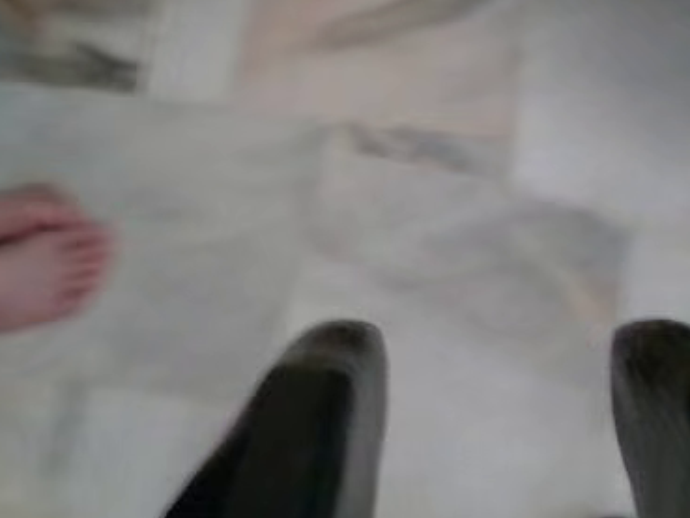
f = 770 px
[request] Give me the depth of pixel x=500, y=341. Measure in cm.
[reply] Approx. 71.3 cm.
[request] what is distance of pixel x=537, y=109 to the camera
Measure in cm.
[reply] Approx. 79.8 cm.
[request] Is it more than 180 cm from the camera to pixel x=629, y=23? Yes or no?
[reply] No.
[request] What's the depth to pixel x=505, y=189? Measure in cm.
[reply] Approx. 77.5 cm.
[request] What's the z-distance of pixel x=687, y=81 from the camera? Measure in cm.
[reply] Approx. 78.5 cm.
